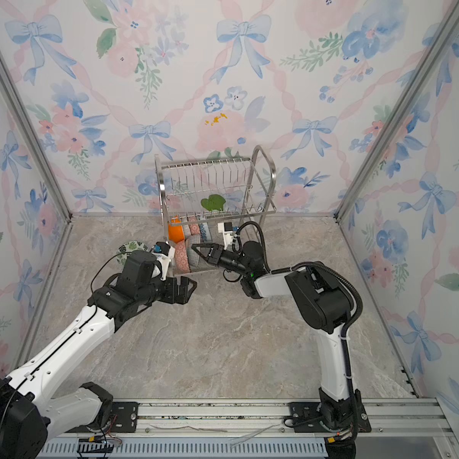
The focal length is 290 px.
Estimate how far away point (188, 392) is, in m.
0.80
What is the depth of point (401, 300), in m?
0.93
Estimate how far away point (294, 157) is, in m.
1.06
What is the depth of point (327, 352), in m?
0.62
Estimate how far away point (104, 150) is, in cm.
103.5
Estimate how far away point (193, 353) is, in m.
0.87
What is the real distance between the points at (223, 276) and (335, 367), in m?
0.38
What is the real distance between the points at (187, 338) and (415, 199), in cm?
80.5
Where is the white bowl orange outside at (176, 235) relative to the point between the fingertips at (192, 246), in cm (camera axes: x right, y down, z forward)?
-5.4, -3.7, 8.2
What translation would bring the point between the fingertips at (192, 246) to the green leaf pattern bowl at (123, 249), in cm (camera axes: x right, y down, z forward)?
-25.3, 1.4, 13.3
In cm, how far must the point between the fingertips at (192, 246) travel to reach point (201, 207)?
13.1
